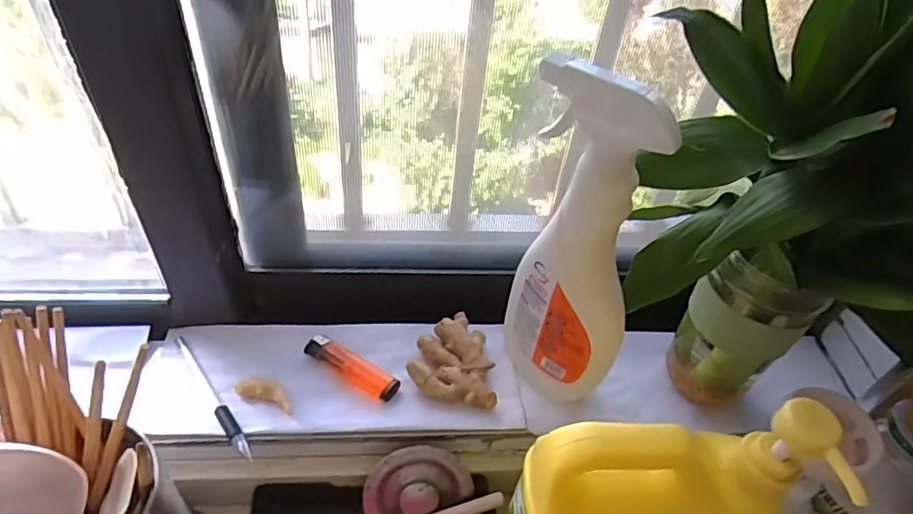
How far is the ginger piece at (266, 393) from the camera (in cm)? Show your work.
Edges: (234, 386), (291, 406)
Real span across the line of sight ≈ 4.7 cm
Apparent span = sqrt((291 - 234)^2 + (406 - 386)^2) = 60 px
Focal length ≈ 580 px
Distance from the camera = focal length * real span / apparent span = 580 * 4.7 / 60 = 45.4 cm
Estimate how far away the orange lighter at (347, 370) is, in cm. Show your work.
Edges: (308, 341), (395, 394)
Real span across the line of sight ≈ 8.4 cm
Apparent span = sqrt((395 - 308)^2 + (394 - 341)^2) = 102 px
Distance from the camera = focal length * real span / apparent span = 580 * 8.4 / 102 = 47.8 cm
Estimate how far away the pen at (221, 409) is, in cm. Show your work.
Edges: (178, 336), (250, 461)
Real span across the line of sight ≈ 11.0 cm
Apparent span = sqrt((250 - 178)^2 + (461 - 336)^2) = 144 px
Distance from the camera = focal length * real span / apparent span = 580 * 11.0 / 144 = 44.3 cm
